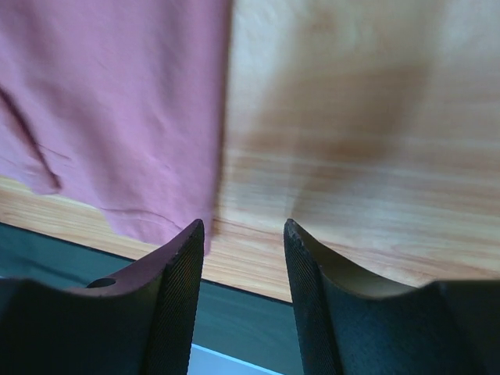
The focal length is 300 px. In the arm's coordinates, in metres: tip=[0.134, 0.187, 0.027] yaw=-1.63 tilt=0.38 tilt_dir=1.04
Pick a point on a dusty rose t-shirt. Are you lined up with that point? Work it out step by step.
Dusty rose t-shirt: at (112, 83)
Going straight down, the gripper lands at: (251, 212)
Error right in the picture ≈ -0.066 m
Error up in the picture ≈ 0.061 m
Picture right, in the arm's axes = (cos(yaw), sin(yaw)) = (cos(-1.63), sin(-1.63)) = (-0.059, -0.998)
Picture up, in the arm's axes = (-sin(yaw), cos(yaw)) = (0.998, -0.059)
Move = error right × picture right + error up × picture up = -0.066 × (-0.059, -0.998) + 0.061 × (0.998, -0.059) = (0.065, 0.062) m
Goal = tip + move = (0.134, 0.187) + (0.065, 0.062) = (0.199, 0.249) m
Distance to move = √(0.065² + 0.062²) = 0.090 m
Lined up (within 0.02 m)? 0.090 ≥ 0.02, so no
